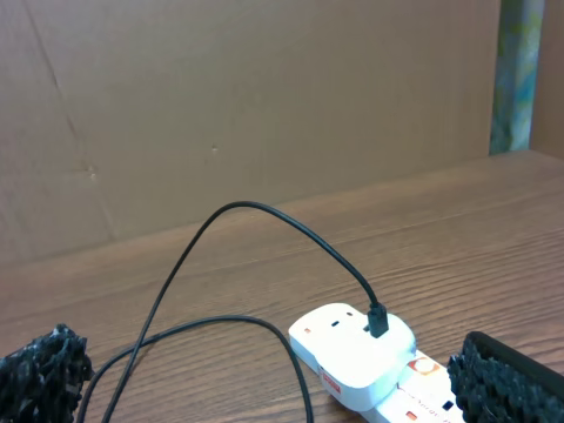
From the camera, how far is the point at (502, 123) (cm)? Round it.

67 cm

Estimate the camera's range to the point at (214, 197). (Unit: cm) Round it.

63 cm

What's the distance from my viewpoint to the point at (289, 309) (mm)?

401 mm

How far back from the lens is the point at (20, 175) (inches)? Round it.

22 in

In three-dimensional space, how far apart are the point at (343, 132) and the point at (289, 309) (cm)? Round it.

34 cm

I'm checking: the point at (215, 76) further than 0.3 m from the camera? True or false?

true

